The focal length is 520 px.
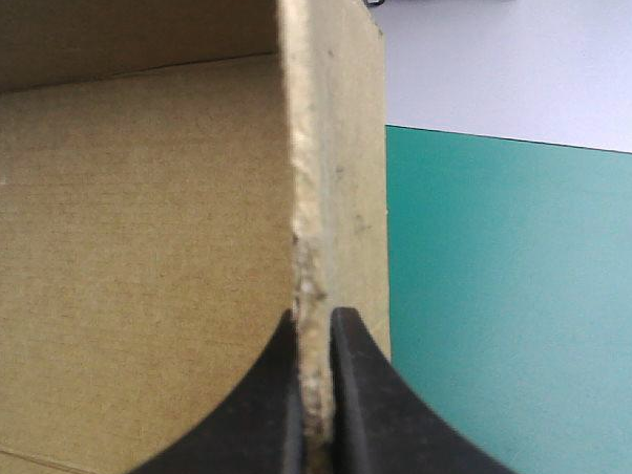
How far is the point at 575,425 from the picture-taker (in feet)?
1.334

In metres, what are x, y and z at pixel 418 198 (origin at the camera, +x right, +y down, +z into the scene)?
(0.113, -0.043, 0.573)

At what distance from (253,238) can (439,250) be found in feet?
1.125

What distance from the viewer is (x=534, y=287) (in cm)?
47.3

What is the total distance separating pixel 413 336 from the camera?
1.605ft

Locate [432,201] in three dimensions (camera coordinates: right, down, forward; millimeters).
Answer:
(126, -38, 564)

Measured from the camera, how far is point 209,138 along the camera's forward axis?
0.726 feet

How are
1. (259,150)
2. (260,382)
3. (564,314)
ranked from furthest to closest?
(564,314) > (259,150) > (260,382)

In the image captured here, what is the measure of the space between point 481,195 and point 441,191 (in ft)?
0.140

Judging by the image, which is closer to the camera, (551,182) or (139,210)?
(139,210)

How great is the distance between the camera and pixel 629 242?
0.466 m

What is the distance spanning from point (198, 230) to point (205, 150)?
0.035 m

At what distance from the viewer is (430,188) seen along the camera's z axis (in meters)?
0.574

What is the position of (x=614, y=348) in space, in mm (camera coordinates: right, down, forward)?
(239, 89, 424)

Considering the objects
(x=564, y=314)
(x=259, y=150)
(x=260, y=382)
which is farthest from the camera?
(x=564, y=314)

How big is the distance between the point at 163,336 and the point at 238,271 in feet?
0.170

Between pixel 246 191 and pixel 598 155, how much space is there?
44.4cm

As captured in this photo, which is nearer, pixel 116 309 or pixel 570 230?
pixel 116 309

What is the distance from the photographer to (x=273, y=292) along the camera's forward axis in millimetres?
221

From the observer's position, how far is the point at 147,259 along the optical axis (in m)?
0.241

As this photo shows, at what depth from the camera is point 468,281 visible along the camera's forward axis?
49.9 centimetres

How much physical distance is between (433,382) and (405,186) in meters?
0.223
